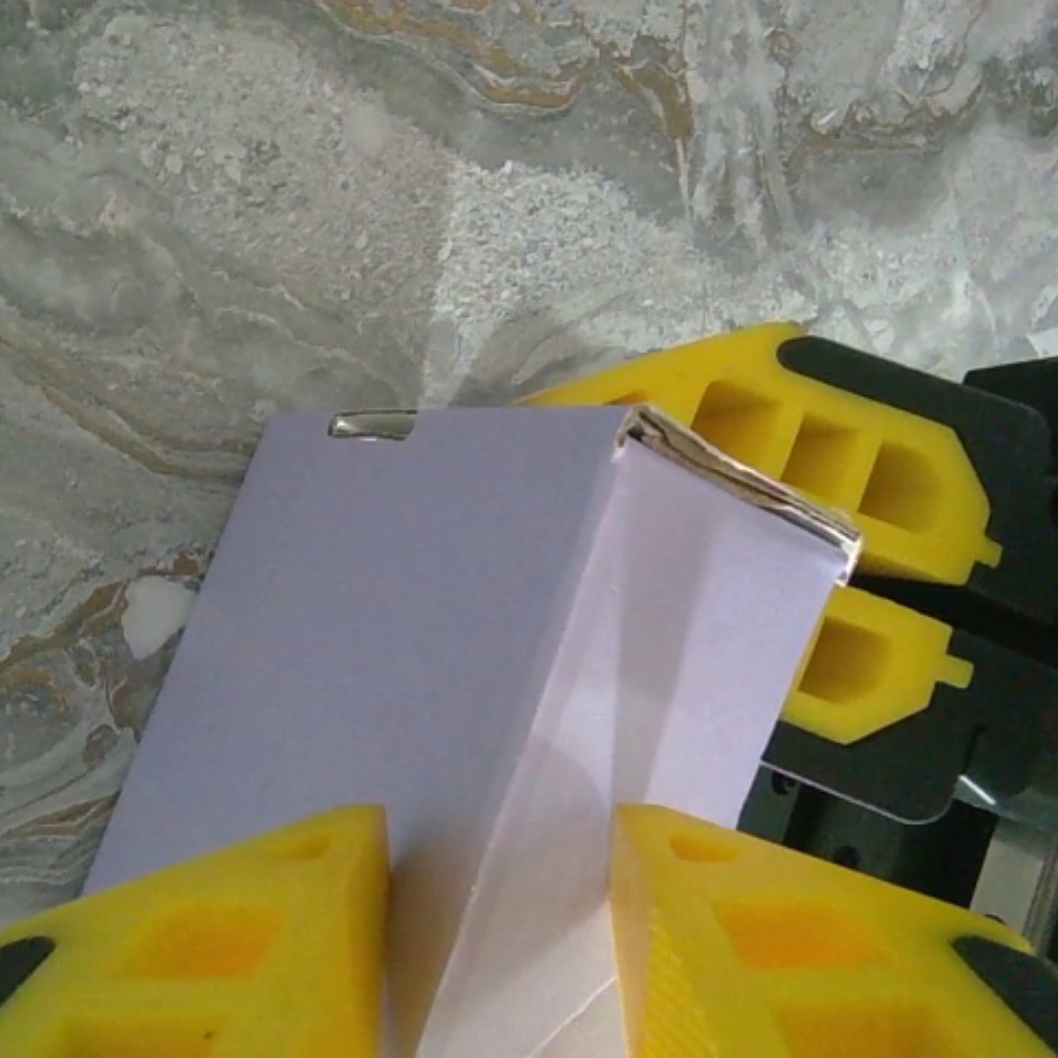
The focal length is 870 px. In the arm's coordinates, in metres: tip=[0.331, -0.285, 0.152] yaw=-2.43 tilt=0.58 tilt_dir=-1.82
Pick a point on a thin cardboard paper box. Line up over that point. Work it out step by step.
Thin cardboard paper box: pixel (490, 622)
Spot straight below the gripper: (496, 855)
Error right in the image: about 0.002 m
Error up in the image: about 0.024 m
Image right, in the arm's axes = (cos(yaw), sin(yaw)) = (cos(-2.43), sin(-2.43)) = (-0.757, -0.653)
Image up, in the arm's axes = (-sin(yaw), cos(yaw)) = (0.653, -0.757)
Move = error right * image right + error up * image up = 0.002 * (-0.757, -0.653) + 0.024 * (0.653, -0.757) = (0.014, -0.019) m
Goal = tip + move = (0.331, -0.285) + (0.014, -0.019) = (0.345, -0.304) m
Distance to move = sqrt(0.014^2 + (-0.019)^2) = 0.024 m
Already lined up (within 0.02 m)? 0.024 >= 0.02, so no
